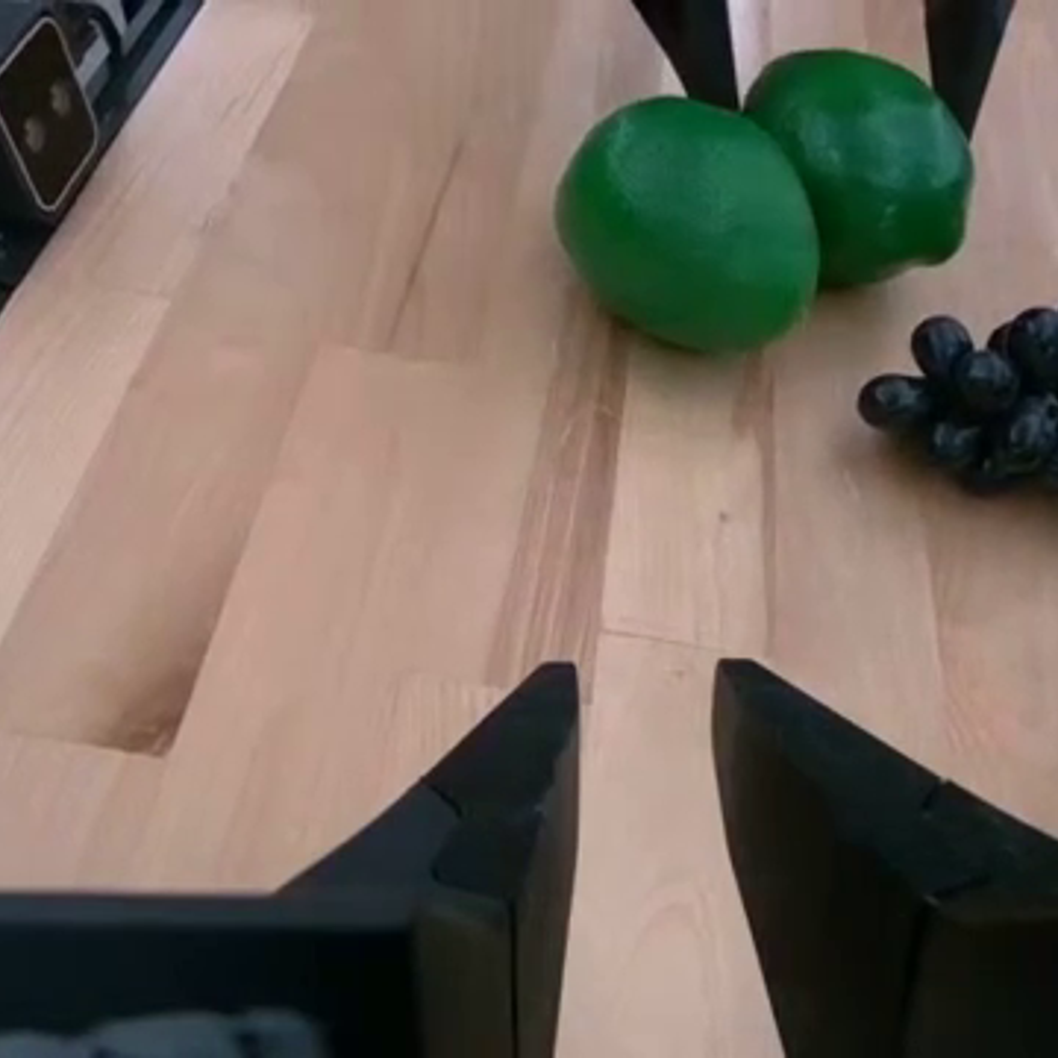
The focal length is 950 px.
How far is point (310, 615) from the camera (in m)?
0.234
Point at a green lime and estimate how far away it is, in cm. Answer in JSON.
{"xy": [680, 207], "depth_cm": 25.7}
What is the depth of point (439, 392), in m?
0.278
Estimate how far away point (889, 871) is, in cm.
6.2
